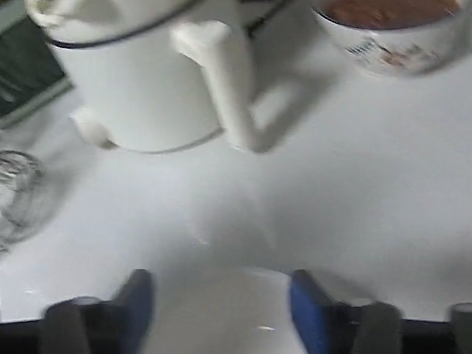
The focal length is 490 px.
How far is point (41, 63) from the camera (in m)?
0.545
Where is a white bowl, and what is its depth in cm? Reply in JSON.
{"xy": [416, 48], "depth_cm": 37.4}
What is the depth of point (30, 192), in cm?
46.3
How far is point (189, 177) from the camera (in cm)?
42.2
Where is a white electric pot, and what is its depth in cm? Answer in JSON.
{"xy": [133, 3], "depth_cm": 33.5}
